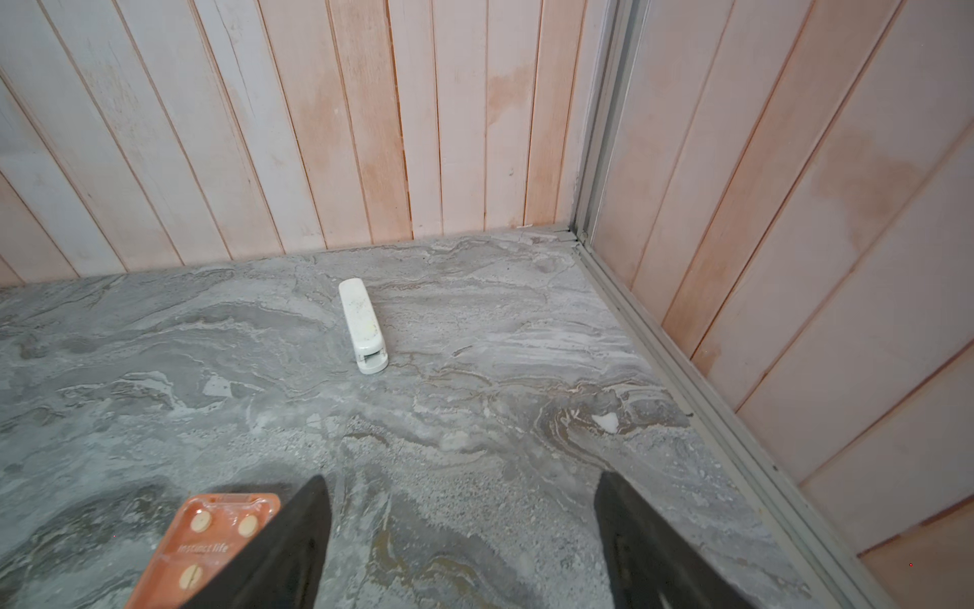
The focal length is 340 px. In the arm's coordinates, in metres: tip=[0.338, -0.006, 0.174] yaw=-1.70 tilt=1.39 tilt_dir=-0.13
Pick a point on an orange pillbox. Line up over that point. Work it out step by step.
Orange pillbox: at (205, 542)
Spot straight below the gripper: below the picture
Gap right in the picture ≈ -0.178 m
Gap up in the picture ≈ 0.041 m
Picture right, in the arm's axes = (cos(yaw), sin(yaw)) = (cos(-1.70), sin(-1.70)) = (-0.129, -0.992)
Picture up, in the arm's axes = (-sin(yaw), cos(yaw)) = (0.992, -0.129)
Move = gap right · picture right + gap up · picture up = -0.178 · (-0.129, -0.992) + 0.041 · (0.992, -0.129) = (0.064, 0.171) m
New position = tip + move = (0.338, -0.006) + (0.064, 0.171) = (0.402, 0.165) m
Length of the move = √(0.064² + 0.171²) = 0.183 m
Lined up to begin with (within 0.02 m)? 0.183 ≥ 0.02, so no
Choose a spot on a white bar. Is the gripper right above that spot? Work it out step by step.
White bar: at (362, 326)
Spot straight below the gripper: below the picture
Gap right in the picture ≈ -0.112 m
Gap up in the picture ≈ 0.210 m
Picture right, in the arm's axes = (cos(yaw), sin(yaw)) = (cos(-1.70), sin(-1.70)) = (-0.129, -0.992)
Picture up, in the arm's axes = (-sin(yaw), cos(yaw)) = (0.992, -0.129)
Move = gap right · picture right + gap up · picture up = -0.112 · (-0.129, -0.992) + 0.210 · (0.992, -0.129) = (0.223, 0.084) m
New position = tip + move = (0.338, -0.006) + (0.223, 0.084) = (0.561, 0.078) m
Length of the move = √(0.223² + 0.084²) = 0.238 m
Lined up (within 0.02 m)? 0.238 ≥ 0.02, so no
